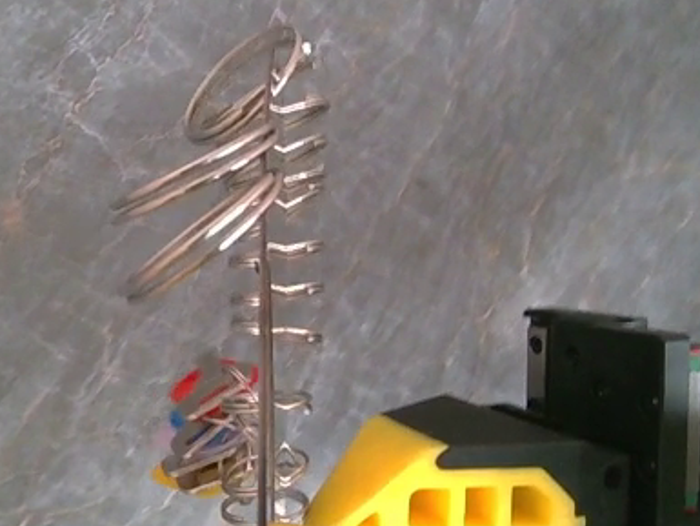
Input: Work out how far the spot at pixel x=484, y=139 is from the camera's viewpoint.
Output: 47.9 centimetres from the camera.
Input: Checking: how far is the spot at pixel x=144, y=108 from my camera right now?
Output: Estimated at 37.7 centimetres.
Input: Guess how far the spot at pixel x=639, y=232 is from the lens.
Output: Roughly 52.7 centimetres.
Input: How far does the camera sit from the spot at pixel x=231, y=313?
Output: About 37.9 centimetres from the camera.
